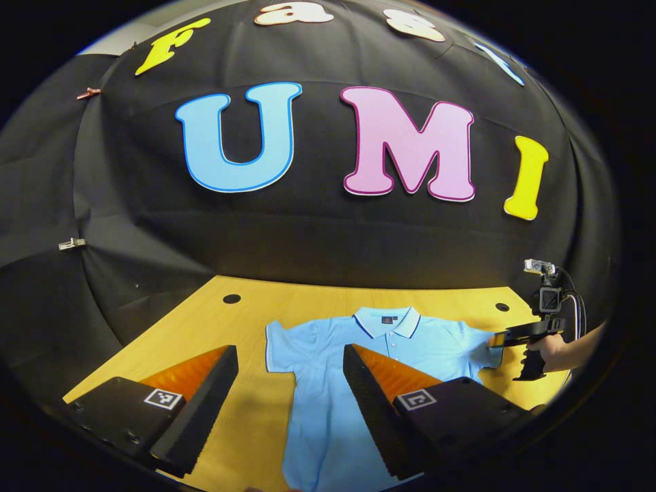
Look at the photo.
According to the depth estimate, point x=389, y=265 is 58.4 centimetres from the camera.
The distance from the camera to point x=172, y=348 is 32.2 centimetres.
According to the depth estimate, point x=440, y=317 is 48.3 centimetres from the camera.
